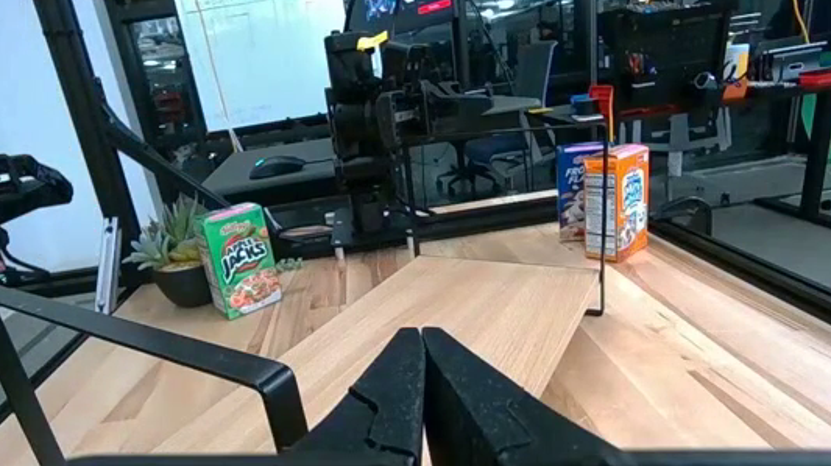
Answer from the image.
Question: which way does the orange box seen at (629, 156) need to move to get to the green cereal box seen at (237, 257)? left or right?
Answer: left

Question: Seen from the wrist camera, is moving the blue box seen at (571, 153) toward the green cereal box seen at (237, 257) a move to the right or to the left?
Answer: left

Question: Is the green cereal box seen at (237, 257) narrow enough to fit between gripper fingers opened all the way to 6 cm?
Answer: no

